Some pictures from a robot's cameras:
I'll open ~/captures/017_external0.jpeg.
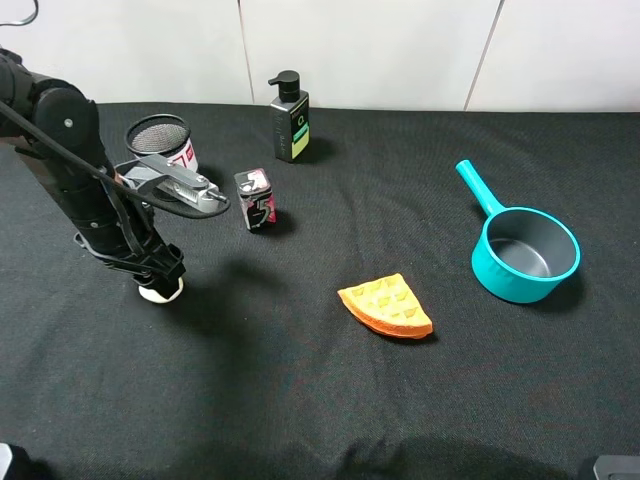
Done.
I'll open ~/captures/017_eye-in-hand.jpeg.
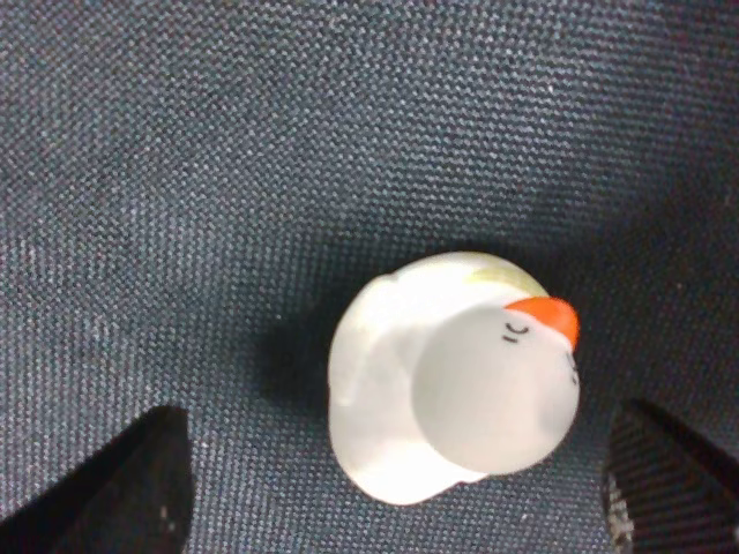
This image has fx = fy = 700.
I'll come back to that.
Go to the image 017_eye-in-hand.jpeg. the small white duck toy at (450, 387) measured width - 2 inches
